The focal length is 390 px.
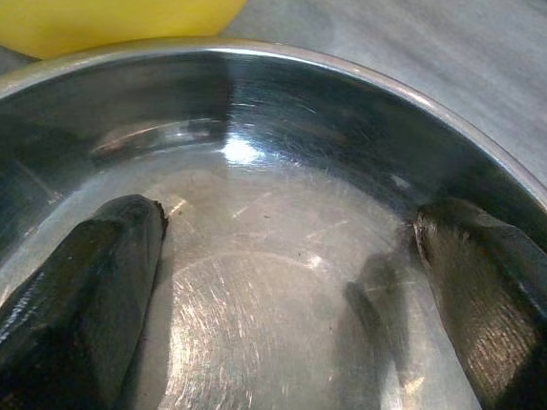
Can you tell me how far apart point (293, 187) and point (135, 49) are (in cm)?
5.4

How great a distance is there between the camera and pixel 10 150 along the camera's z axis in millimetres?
86

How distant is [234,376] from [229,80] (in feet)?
0.23

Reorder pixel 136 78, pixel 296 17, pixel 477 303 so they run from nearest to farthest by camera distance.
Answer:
pixel 477 303 → pixel 136 78 → pixel 296 17

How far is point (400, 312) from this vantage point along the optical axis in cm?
9.8

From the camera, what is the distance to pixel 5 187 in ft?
0.29

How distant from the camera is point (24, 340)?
53mm

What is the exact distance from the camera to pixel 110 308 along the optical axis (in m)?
0.07

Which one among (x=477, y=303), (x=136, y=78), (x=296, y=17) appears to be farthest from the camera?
(x=296, y=17)

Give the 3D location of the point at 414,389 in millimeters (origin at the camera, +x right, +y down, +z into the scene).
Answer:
(33, 43, 90)

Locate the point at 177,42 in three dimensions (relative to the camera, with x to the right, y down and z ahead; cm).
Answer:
(-2.2, -3.8, 8.9)

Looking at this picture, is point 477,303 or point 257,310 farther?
point 257,310

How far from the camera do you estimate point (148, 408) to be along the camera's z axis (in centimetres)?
8.2

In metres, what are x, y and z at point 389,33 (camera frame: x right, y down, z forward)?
(0.046, -0.067, 0.150)

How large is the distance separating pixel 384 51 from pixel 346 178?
0.217 feet

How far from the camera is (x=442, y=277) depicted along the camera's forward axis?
0.283 ft

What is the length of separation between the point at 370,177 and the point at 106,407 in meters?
0.08

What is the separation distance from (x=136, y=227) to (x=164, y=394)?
3.7cm

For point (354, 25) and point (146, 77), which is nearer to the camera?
point (146, 77)

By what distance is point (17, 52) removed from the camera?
108 mm

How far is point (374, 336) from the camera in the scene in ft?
0.31
